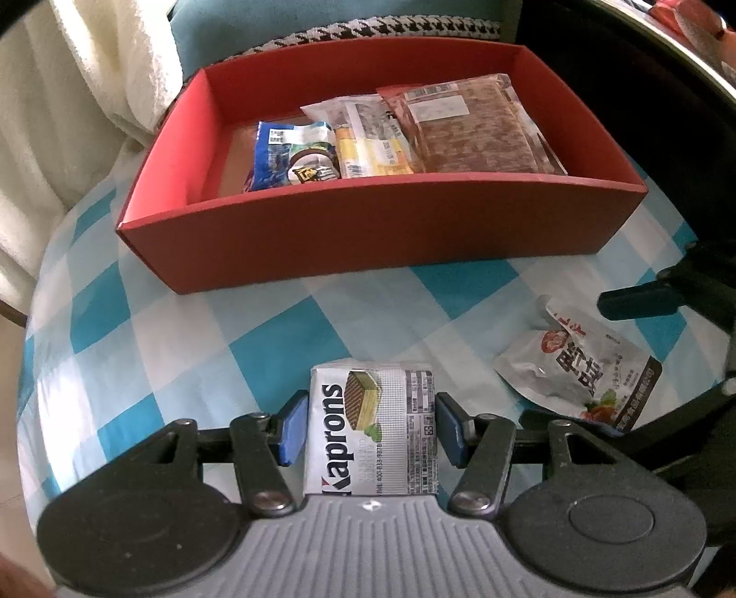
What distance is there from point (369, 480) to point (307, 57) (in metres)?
0.294

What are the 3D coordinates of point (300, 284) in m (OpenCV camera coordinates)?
(-0.039, -0.019, 0.192)

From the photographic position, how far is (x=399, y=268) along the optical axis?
19.5cm

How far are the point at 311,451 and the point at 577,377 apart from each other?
13.7 centimetres

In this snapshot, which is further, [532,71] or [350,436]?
[532,71]

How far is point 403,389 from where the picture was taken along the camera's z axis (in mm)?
145

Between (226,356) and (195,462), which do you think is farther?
(226,356)

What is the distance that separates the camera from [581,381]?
6.02 inches

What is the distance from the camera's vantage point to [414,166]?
0.610 feet

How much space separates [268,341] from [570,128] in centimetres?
25.0

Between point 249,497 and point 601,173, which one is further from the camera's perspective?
point 601,173

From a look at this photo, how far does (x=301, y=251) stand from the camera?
169 millimetres

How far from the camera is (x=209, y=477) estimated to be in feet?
0.487

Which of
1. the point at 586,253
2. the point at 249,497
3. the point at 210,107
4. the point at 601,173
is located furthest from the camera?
the point at 210,107

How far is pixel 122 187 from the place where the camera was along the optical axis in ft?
0.767

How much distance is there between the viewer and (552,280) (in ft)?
0.627

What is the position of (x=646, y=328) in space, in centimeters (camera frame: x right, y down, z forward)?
(19.1, 0.7, 17.9)

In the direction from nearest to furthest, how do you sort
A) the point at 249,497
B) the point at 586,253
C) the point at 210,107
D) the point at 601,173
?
the point at 249,497 → the point at 601,173 → the point at 586,253 → the point at 210,107

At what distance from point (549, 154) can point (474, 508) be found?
0.756 ft

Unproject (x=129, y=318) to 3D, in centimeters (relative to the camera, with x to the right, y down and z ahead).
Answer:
(-15.6, 0.0, 18.4)

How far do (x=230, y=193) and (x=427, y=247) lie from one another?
14.7 centimetres

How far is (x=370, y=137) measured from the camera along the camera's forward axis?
0.190 meters

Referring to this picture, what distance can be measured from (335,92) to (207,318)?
0.704 ft
